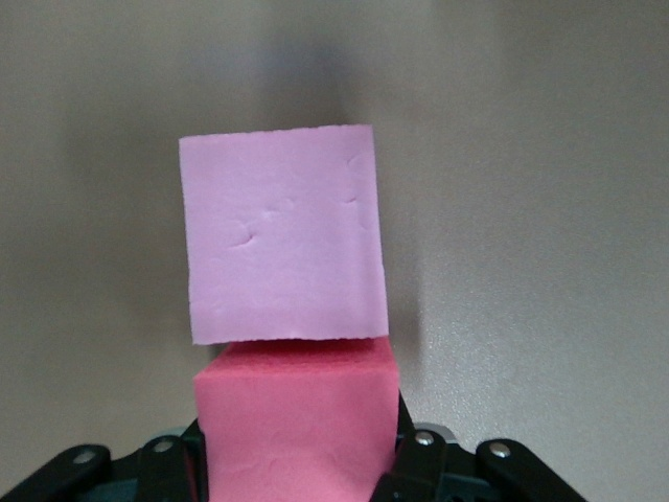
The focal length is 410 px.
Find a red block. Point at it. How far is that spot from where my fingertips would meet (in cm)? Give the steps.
Where the fingertips would meet: pixel (310, 400), depth ≈ 16.4 cm
Red block: pixel (298, 413), depth ≈ 11.4 cm
Ahead = object depth − fingertip depth = 11.4 − 16.4 = -5.0 cm
Right of the fingertips ≈ 0.0 cm
Down from the fingertips ≈ -1.4 cm
Straight-line distance = √(ahead² + right² + down²) = √((-5.0)² + 0.0² + (-1.4)²) = 5.2 cm
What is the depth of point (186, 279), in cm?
17.9
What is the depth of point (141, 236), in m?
0.181
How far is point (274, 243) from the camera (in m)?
0.115
